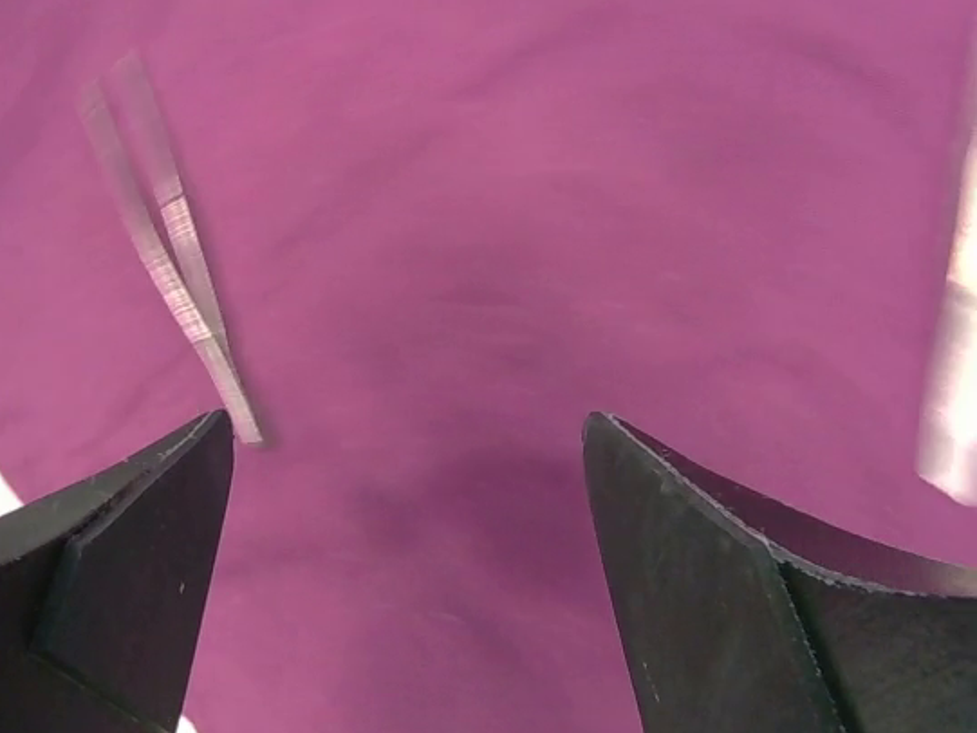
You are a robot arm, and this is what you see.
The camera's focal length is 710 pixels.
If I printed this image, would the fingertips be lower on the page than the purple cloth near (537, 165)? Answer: Yes.
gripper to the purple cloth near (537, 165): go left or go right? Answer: Looks like right.
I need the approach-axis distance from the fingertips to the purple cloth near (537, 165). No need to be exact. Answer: Close to 0.08 metres.
